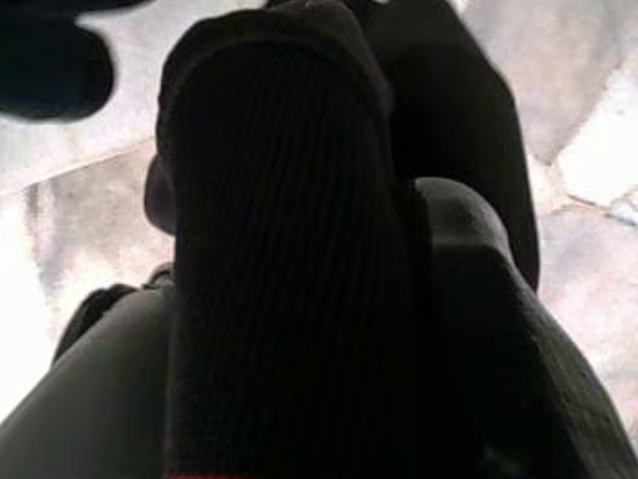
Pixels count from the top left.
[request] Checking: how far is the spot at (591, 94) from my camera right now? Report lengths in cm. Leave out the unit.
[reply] 64
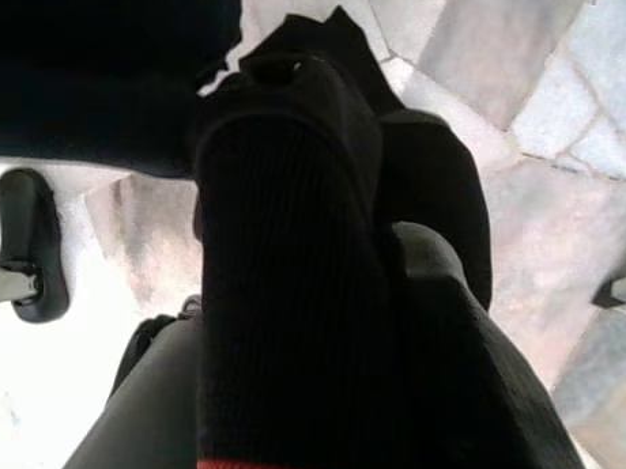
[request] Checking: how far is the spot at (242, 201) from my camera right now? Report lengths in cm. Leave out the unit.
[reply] 7
